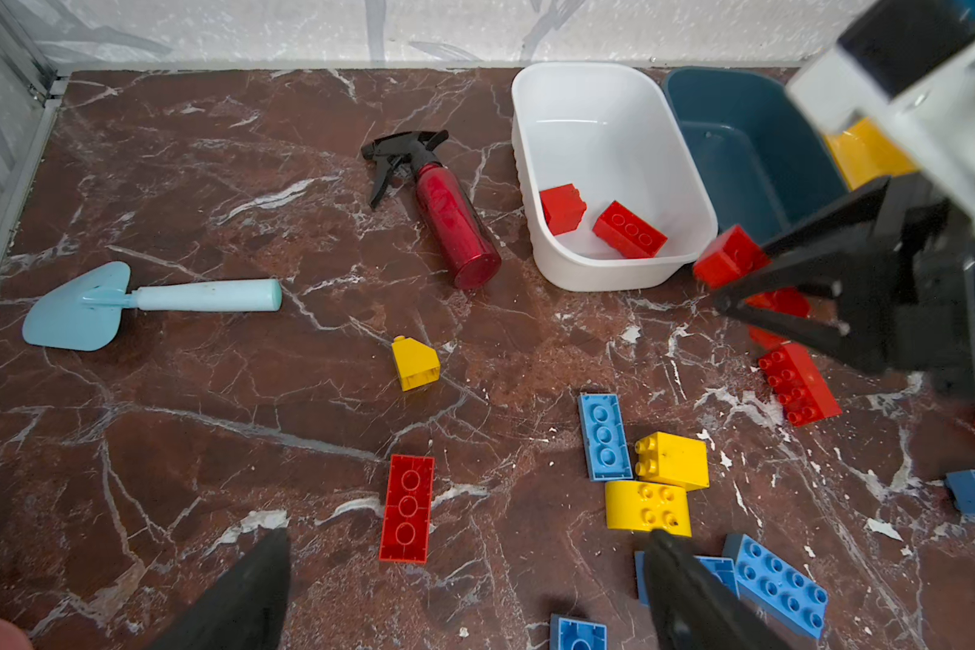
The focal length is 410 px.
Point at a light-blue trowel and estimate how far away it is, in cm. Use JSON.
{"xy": [139, 301], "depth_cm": 32.1}
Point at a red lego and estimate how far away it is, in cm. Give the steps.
Pixel: (406, 509)
Edge pixels: (385, 506), (430, 511)
Apparent span = sqrt((430 - 385)**2 + (511 - 506)**2) = 45 px
True span ~ 3.2 cm
Depth = focal length * true span / apparent span = 410 * 3.2 / 45 = 29.2 cm
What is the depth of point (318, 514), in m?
0.296
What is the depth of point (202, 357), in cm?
33.5
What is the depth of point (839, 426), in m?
0.369
